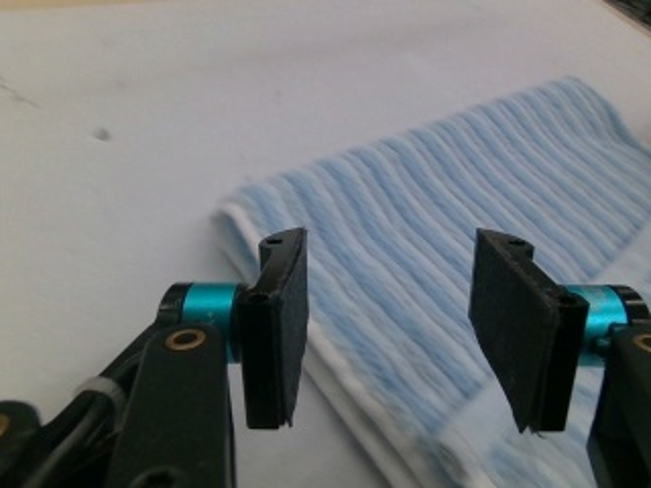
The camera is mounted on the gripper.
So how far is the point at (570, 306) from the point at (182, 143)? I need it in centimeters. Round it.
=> Approx. 16 centimeters.
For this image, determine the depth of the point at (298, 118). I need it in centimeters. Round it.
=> Approx. 22 centimeters.
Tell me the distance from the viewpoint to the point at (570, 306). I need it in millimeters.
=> Approx. 70 millimeters.
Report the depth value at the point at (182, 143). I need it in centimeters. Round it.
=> Approx. 19 centimeters.
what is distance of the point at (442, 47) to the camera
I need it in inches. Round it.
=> Approx. 12 inches.
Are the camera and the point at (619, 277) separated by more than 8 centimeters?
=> Yes.
